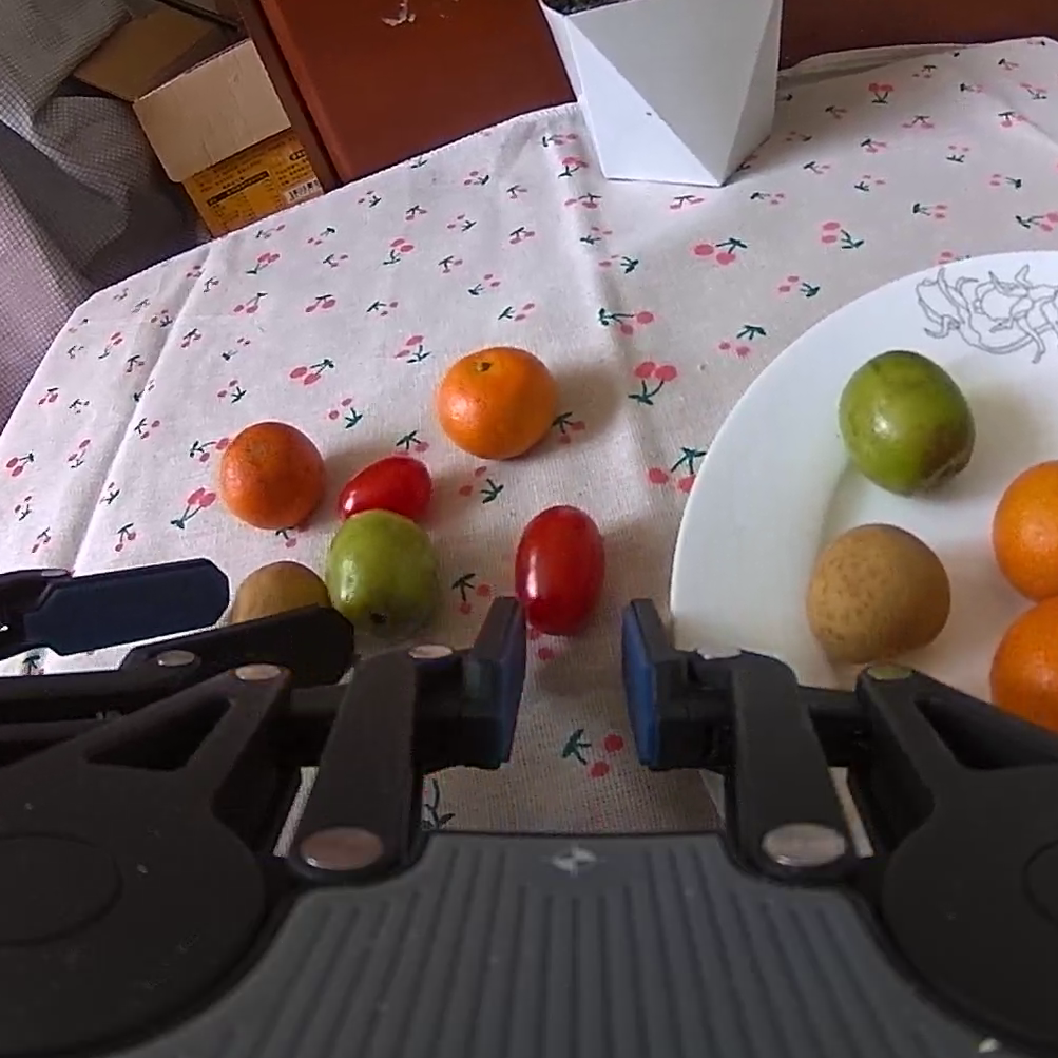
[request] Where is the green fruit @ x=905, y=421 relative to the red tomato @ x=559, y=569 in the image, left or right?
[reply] Right
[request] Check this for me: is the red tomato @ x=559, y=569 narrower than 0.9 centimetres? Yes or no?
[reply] No
